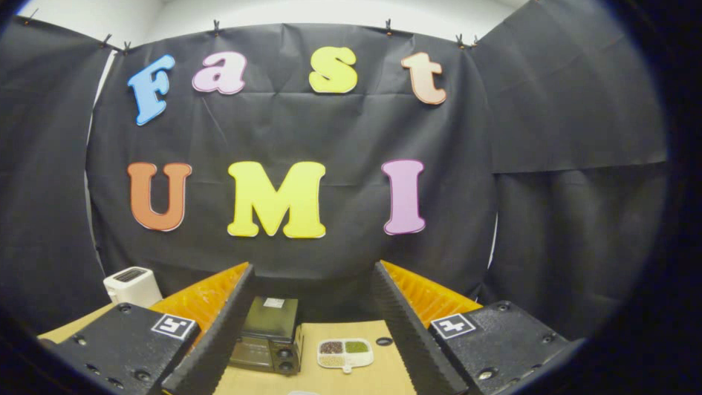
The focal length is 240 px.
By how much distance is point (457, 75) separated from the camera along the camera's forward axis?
85.1 centimetres

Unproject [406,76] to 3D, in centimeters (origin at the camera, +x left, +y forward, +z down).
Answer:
(-25.1, 85.2, -55.9)

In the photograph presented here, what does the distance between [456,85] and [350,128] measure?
534mm

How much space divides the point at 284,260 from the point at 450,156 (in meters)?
0.760

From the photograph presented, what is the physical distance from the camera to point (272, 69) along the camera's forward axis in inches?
30.55

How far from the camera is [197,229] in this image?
2.446 feet

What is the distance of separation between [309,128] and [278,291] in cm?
69.5

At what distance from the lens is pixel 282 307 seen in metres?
0.563

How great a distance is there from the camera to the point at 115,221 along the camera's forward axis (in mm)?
633

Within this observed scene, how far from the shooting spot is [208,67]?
725mm

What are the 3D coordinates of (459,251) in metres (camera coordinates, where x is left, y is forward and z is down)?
(-0.442, 0.873, 0.256)

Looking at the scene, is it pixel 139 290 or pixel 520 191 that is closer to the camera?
pixel 139 290

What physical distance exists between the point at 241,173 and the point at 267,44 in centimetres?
64.8

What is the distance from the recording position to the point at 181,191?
0.733 meters

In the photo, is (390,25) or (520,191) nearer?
(520,191)

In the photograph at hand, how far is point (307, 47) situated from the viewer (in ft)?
2.590

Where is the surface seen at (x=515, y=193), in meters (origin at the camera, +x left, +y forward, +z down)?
(-0.637, 0.755, 0.005)

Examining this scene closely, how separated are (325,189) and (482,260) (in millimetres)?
745

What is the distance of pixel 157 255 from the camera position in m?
0.696

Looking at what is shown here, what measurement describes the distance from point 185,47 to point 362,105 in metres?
0.913
